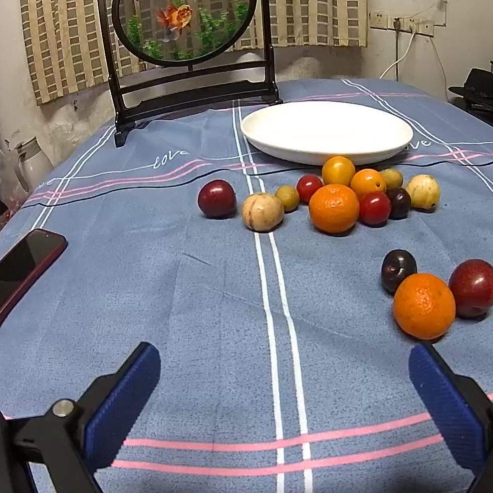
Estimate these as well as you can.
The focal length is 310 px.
In camera coordinates, the framed goldfish screen located at (184, 35) has a depth of 490 mm.
The depth at the dark red plum located at (216, 198) is 290 mm.
The estimated width of the dark red plum located at (216, 198) is 39 mm.
For the pale round fruit located at (262, 212), the width is 40 mm.
From the camera's viewpoint, the closer of the white plate located at (326, 132) and the pale round fruit located at (262, 212) is the pale round fruit.
